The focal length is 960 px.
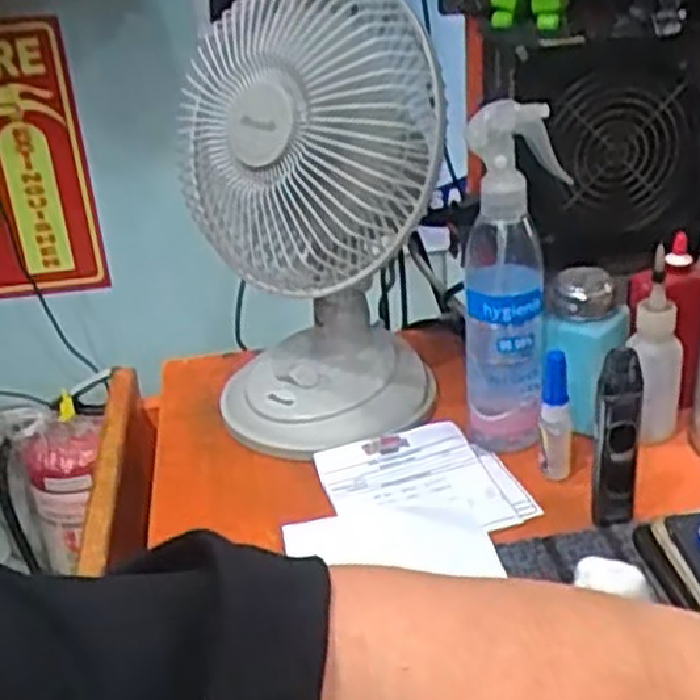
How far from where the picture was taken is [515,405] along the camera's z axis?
0.62 meters

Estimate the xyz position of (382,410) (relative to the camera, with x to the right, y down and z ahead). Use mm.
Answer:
(23, 42, 660)

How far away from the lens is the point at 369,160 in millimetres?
576

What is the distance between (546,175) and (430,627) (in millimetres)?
412

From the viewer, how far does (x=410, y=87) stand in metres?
0.58

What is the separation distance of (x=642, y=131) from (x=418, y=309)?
0.24 meters

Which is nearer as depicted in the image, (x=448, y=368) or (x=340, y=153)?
(x=340, y=153)

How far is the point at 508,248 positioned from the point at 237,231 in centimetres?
20.2

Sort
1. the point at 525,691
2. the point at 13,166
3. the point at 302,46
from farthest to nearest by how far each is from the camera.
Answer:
the point at 13,166
the point at 302,46
the point at 525,691

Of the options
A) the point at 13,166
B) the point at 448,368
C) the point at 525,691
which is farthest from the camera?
the point at 13,166

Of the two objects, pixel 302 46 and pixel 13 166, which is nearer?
pixel 302 46

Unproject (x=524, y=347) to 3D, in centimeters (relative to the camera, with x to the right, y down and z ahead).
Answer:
(10.9, -0.2, 59.9)

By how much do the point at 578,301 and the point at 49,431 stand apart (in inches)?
37.04

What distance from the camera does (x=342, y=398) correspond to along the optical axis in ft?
2.17

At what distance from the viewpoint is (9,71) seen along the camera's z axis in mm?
1219

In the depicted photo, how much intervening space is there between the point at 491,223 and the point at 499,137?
0.169ft

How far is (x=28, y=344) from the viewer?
1.35 meters

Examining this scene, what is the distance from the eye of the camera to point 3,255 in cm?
131.1

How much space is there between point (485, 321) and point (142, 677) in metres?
0.41

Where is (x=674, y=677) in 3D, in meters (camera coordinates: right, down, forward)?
(0.080, 0.081, 0.235)

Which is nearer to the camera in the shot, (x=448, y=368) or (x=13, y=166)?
(x=448, y=368)

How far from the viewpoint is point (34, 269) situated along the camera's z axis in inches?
52.27

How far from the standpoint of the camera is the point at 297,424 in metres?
0.65
